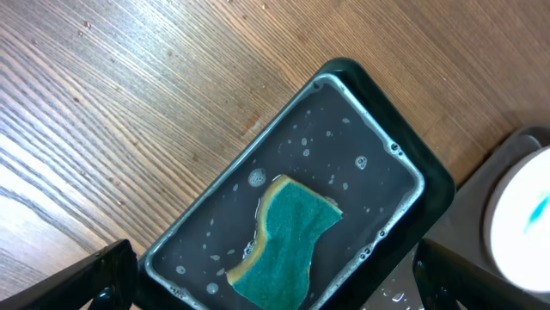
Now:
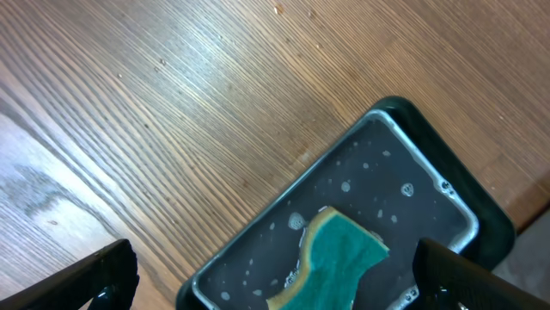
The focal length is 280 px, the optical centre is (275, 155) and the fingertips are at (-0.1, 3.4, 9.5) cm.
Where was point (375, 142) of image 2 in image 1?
[327, 106]
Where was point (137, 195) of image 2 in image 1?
[74, 178]
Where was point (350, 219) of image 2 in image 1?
[303, 185]
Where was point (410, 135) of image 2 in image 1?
[360, 99]
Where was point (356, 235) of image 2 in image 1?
[310, 201]
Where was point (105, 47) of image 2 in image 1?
[12, 8]
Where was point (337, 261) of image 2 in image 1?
[293, 228]
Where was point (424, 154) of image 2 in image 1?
[374, 117]
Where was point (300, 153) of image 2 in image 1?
[251, 122]
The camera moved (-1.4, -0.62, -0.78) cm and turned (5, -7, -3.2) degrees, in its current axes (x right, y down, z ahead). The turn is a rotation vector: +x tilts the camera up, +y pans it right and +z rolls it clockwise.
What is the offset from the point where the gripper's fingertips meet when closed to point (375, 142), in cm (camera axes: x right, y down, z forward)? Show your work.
Match in image 1: (327, 106)
Lens distortion: small, but the point shifts too little to triangulate reliably
Estimated depth ~ 27.3 cm
Right of the camera = (x - centre x) * depth / focal length = (375 - 275) * 27.3 / 280 = 9.8 cm
Down from the camera = (y - centre y) * depth / focal length = (142 - 155) * 27.3 / 280 = -1.3 cm
From the fingertips = (right, down, depth) - fingertips = (9.8, -1.3, 27.3) - (-0.1, 3.4, 9.5) = (9.9, -4.7, 17.8) cm
Between the fingers? no
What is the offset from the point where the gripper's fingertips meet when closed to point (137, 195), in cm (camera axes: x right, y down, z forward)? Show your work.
Match in image 1: (74, 178)
Lens distortion: small, but the point shifts too little to triangulate reliably
Estimated depth ~ 26.4 cm
Right of the camera = (x - centre x) * depth / focal length = (137 - 275) * 26.4 / 280 = -13.0 cm
Down from the camera = (y - centre y) * depth / focal length = (195 - 155) * 26.4 / 280 = 3.8 cm
From the fingertips = (right, down, depth) - fingertips = (-13.0, 3.8, 26.4) - (-0.1, 3.4, 9.5) = (-12.9, 0.4, 16.9) cm
Between the fingers? no
